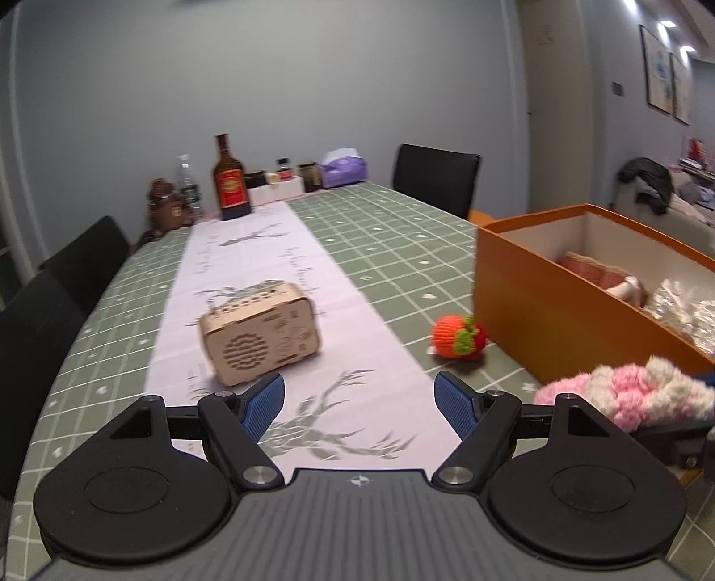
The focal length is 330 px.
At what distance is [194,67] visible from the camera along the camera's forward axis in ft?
2.543

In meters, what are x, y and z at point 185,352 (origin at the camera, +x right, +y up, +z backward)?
(-0.216, -0.067, -0.373)

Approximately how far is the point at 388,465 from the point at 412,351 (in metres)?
0.136

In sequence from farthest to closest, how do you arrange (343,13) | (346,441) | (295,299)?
(343,13), (295,299), (346,441)

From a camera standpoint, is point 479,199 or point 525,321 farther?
point 479,199

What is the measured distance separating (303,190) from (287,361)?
0.823 metres

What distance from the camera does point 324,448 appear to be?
9.70 inches

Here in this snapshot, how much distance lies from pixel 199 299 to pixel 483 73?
4.607 ft

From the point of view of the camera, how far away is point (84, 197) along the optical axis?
80.3 cm

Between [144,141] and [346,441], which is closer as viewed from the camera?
[346,441]

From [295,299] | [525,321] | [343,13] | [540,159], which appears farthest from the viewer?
[540,159]

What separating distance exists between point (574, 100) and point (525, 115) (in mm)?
1108

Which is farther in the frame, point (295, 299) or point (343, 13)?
point (343, 13)

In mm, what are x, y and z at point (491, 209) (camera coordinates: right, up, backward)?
(629, 423, -1461)

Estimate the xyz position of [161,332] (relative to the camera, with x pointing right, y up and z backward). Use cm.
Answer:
(-28.4, -4.8, -42.0)

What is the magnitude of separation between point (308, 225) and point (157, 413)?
0.695 metres

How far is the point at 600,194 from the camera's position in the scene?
186.1 centimetres

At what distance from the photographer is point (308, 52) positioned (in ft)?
2.908

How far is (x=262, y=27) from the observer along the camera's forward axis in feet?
2.590

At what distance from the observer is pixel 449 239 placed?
0.581 meters

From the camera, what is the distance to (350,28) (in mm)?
885

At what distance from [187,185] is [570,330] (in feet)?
3.505

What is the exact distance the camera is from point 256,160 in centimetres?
100.3
